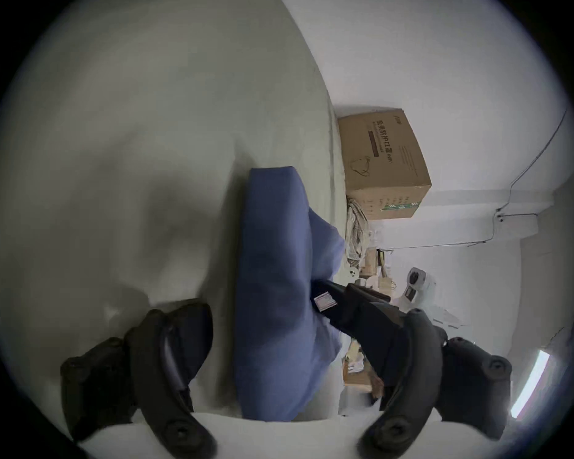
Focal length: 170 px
Is the gap between the camera and the surface at (x=435, y=249) smaller than 600 centimeters?
Yes.
how far away is the surface at (x=435, y=249) from the surface at (x=179, y=157)
(Unit: centimetres)
368.3 centimeters.
What distance separates the surface at (x=329, y=281) from the camera (centimetres)?
19.1 centimeters.
Can you tell how far the surface at (x=410, y=242) is from the camera (centimetres)?
263.2 centimeters.
